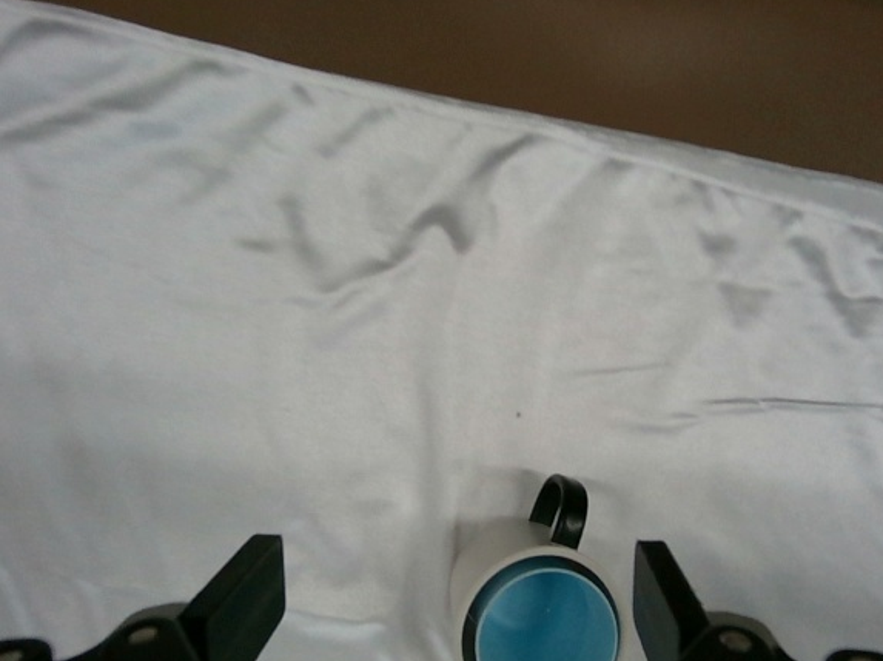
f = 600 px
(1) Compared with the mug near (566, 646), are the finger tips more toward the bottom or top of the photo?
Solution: The finger tips are nearer the top of the photo than the mug near (566, 646).
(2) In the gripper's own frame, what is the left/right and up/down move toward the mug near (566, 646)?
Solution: That's 4.8 centimeters right and 12.3 centimeters down.
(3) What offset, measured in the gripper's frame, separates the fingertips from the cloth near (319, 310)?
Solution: That's 10.5 centimeters left, 6.2 centimeters up and 22.8 centimeters forward.
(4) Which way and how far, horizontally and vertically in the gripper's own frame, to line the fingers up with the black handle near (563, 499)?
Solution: The alignment correction needed for the black handle near (563, 499) in the gripper frame is 4.7 centimeters right and 4.2 centimeters down.
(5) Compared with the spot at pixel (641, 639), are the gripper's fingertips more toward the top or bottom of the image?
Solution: The gripper's fingertips are closer to the top edge than the spot at pixel (641, 639).
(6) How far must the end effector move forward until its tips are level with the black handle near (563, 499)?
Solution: 16.8 centimeters or so.
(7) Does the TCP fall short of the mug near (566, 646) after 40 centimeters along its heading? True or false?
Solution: false
